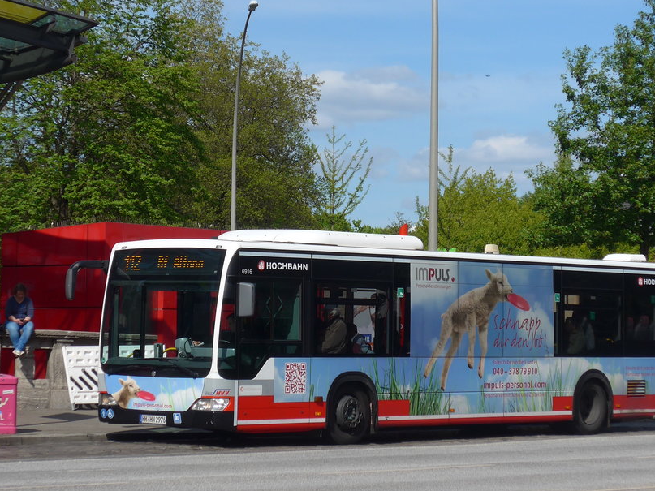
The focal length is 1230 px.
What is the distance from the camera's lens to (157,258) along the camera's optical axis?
16746 millimetres

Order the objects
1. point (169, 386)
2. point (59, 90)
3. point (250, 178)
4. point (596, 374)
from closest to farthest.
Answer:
point (169, 386)
point (596, 374)
point (59, 90)
point (250, 178)

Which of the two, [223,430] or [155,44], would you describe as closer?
[223,430]

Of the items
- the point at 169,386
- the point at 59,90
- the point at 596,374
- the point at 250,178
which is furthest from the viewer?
the point at 250,178

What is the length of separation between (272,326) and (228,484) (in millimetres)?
4660

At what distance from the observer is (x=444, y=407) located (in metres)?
18.6

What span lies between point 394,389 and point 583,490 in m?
6.01

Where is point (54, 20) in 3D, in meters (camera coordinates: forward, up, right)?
(20.44, 3.75, -4.56)

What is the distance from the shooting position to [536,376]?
66.0 feet

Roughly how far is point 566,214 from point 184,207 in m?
31.4

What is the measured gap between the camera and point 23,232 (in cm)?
2462

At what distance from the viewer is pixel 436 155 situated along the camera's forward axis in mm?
23552

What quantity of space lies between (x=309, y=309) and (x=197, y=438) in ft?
8.93

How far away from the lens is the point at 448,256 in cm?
1898

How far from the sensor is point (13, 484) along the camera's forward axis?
38.2 ft

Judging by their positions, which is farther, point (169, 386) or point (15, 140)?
point (15, 140)

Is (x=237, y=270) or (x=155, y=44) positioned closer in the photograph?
(x=237, y=270)

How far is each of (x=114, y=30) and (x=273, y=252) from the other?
2529 cm

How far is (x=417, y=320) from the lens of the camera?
1837 cm

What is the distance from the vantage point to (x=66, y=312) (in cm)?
2334

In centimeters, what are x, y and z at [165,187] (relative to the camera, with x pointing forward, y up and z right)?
(4031, 191, -532)

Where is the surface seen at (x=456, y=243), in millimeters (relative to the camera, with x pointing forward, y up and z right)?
(51497, 104, 5376)

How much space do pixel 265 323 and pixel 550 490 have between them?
5491mm
